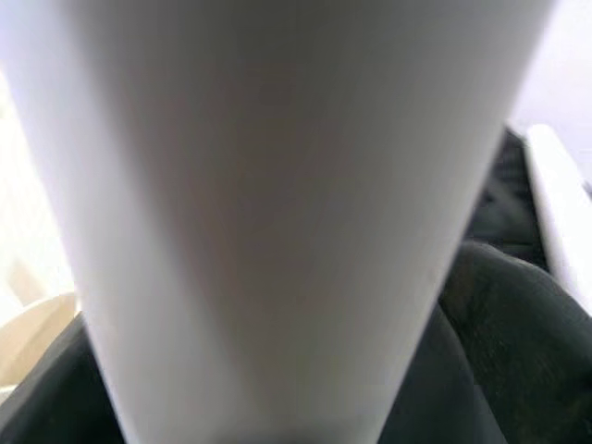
Question: How far is point (215, 37) from me, looking through this camera? Tell me briefly.
Answer: The estimated depth of point (215, 37) from the camera is 4.5 cm.

Question: How far is point (92, 122) from me, looking through this camera? Tell me briefly.
Answer: The estimated depth of point (92, 122) from the camera is 5.3 cm.

Question: How far is point (338, 314) from me, looking through this camera? Tell me briefly.
Answer: The estimated depth of point (338, 314) from the camera is 6.3 cm.

Question: How far is point (144, 297) from me, looking through this camera? Tell me briefly.
Answer: The estimated depth of point (144, 297) from the camera is 6.1 cm.

Question: How far is point (316, 319) from me, looking through this camera? Tell me briefly.
Answer: The estimated depth of point (316, 319) from the camera is 6.1 cm.

Question: How far is point (389, 145) from me, looking through this camera? Tell me briefly.
Answer: The estimated depth of point (389, 145) from the camera is 5.6 cm.

Question: How far does the camera sit from point (437, 180)? Tell me briefly.
Answer: Along the camera's viewing axis, point (437, 180) is 7.5 cm out.

Question: need distance point (437, 180) to point (389, 145)
Tell me briefly.
Answer: The direct distance between point (437, 180) and point (389, 145) works out to 2.4 cm.

